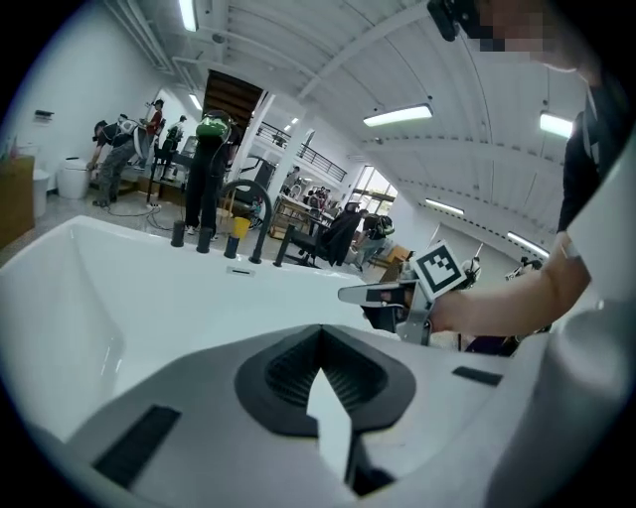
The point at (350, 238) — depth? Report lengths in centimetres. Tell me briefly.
The depth of the point at (350, 238) is 163.3 cm.
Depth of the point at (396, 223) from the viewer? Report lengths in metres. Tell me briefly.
The distance from the camera to the point at (396, 223) is 4.790 m.
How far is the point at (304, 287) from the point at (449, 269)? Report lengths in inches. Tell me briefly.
As the crow flies, the point at (304, 287) to the point at (449, 269) is 22.0 in.
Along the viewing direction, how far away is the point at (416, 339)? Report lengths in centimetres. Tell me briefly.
From the lens, the point at (416, 339) is about 18.6 cm away.
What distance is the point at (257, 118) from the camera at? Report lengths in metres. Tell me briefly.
The z-distance from the camera to the point at (257, 118) is 2.203 m.
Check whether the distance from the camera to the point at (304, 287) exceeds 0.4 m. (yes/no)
yes
